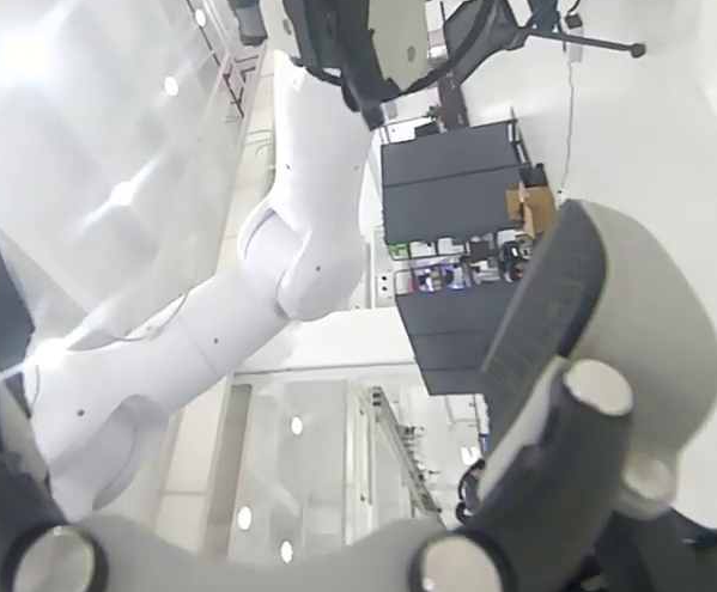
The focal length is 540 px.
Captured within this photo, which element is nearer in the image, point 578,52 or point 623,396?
point 623,396

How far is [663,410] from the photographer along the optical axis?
88 mm

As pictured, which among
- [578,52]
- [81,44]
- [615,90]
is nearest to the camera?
[615,90]

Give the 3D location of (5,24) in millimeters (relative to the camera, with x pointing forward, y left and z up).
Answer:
(3690, 2951, 2259)

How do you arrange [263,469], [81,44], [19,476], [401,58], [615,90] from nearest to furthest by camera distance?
[19,476], [401,58], [615,90], [81,44], [263,469]

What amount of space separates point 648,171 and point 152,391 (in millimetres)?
2649

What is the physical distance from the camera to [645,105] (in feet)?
8.044

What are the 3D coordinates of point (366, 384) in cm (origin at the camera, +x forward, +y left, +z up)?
(615.6, -2.1, -88.9)

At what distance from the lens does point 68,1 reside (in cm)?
420.0

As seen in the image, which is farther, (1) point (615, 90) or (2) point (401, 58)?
(1) point (615, 90)

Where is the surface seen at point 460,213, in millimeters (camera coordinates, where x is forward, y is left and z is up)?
(4610, -804, 732)

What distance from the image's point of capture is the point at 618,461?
0.081 meters

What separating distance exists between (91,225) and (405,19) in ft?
16.531

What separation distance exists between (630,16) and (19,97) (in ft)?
14.132

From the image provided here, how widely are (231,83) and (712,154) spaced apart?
18.745 feet

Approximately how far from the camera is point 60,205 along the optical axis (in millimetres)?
4234

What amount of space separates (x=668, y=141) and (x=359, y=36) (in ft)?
8.361

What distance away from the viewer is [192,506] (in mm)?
4808

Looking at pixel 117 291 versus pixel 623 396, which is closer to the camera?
pixel 623 396

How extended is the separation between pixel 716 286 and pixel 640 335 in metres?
2.470

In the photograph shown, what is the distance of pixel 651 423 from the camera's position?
0.088 m

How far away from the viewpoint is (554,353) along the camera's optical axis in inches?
3.42

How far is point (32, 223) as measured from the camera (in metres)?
4.016
